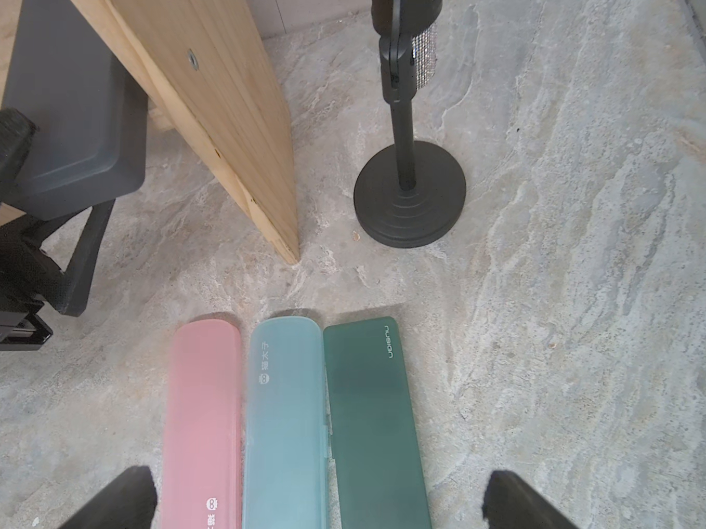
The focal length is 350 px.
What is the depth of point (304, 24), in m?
0.490
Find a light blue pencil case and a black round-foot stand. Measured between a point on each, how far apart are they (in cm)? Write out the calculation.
Light blue pencil case: at (286, 492), depth ≈ 31.0 cm
Black round-foot stand: at (403, 217), depth ≈ 34.8 cm
Difference across the image ≈ 25.9 cm
Depth difference = 34.8 - 31.0 = 3.8 cm
Total distance = sqrt(difference across the image^2 + depth difference^2) = sqrt(25.9^2 + 3.8^2) = 26.2 cm
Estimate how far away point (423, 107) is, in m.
0.399
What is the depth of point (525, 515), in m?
0.078
